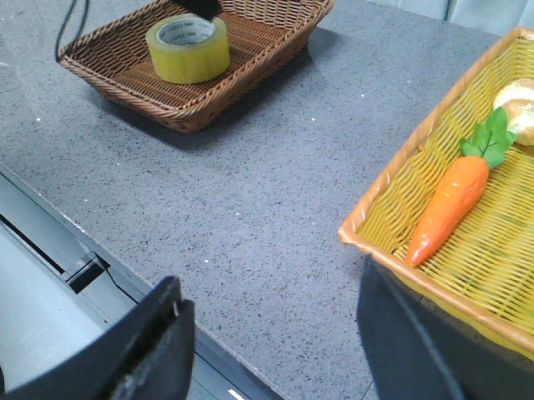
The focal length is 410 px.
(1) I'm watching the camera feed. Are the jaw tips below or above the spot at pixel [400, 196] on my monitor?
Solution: The jaw tips appear below the spot at pixel [400, 196] in the picture.
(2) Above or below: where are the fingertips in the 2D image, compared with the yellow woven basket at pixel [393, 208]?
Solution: The fingertips appear below the yellow woven basket at pixel [393, 208] in the 2D image.
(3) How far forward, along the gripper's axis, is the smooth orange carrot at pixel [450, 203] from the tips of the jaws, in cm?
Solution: 25.4 centimeters along the approach axis.
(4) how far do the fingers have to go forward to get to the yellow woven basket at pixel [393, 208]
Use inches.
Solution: I'd say 9.6 inches.
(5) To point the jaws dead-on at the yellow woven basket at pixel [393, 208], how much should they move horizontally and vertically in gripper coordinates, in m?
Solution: In the gripper's own frame, pointing the fingers straight at the yellow woven basket at pixel [393, 208] calls for a shift of 0.111 meters right and 0.074 meters down.
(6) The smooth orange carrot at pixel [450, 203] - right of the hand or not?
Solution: Yep
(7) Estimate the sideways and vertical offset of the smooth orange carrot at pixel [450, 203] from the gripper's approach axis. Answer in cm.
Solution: Aligning the claw with the smooth orange carrot at pixel [450, 203] in the gripper's own frame takes 16.6 centimeters right and 7.4 centimeters down.
